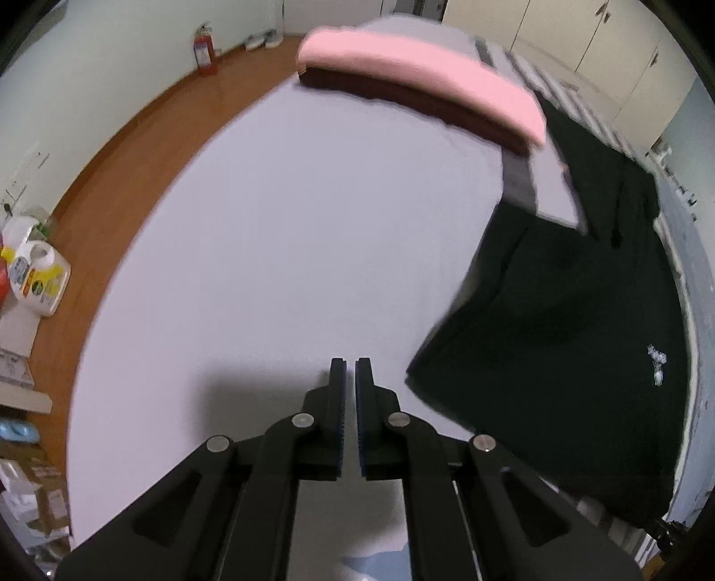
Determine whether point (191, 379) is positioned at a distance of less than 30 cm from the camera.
yes
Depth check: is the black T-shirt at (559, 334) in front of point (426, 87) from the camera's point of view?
yes
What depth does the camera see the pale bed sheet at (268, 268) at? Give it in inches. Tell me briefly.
The camera sees the pale bed sheet at (268, 268) at a depth of 6.6 in.
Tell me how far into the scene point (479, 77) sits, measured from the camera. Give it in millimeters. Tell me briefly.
The distance between the lens and point (479, 77) is 236 mm.
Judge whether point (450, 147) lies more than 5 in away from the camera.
yes
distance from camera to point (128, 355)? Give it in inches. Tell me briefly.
Measured from the camera, point (128, 355) is 5.4 in away.
